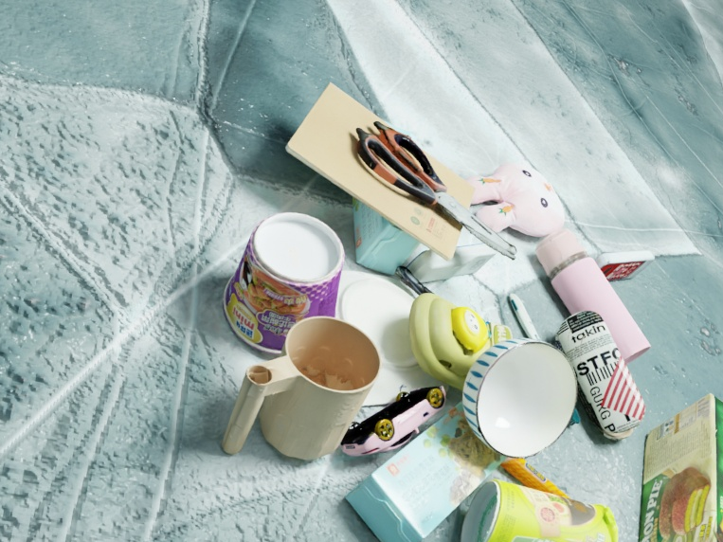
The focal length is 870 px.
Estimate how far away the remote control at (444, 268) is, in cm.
103.2
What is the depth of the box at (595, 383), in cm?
108.6
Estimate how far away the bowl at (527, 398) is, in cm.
85.8
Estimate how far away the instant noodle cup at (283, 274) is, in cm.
80.9
